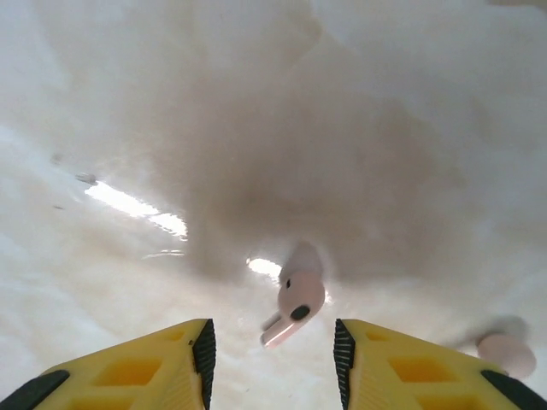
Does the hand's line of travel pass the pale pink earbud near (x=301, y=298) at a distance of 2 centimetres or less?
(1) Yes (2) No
1
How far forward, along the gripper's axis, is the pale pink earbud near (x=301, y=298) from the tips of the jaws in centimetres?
0.8 centimetres
